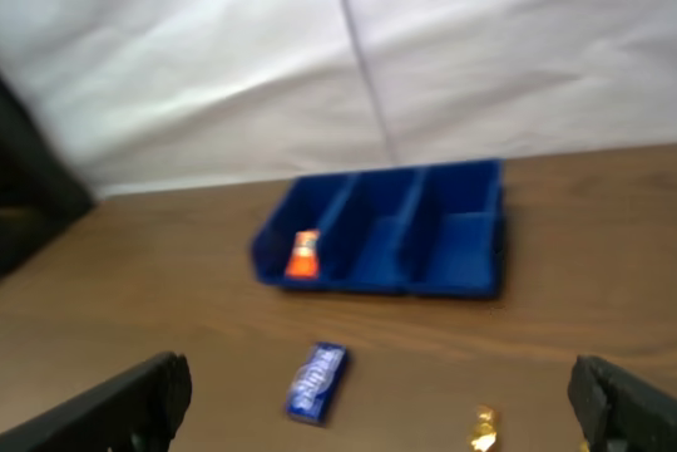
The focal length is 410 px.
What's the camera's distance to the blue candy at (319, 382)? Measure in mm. approx. 395 mm
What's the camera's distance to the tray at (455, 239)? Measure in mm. approx. 520 mm
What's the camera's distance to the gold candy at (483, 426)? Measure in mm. approx. 335 mm
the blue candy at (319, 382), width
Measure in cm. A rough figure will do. approx. 4 cm
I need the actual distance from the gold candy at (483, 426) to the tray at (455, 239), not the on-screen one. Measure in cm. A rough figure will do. approx. 24 cm
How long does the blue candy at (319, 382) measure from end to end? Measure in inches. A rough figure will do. approx. 3 in
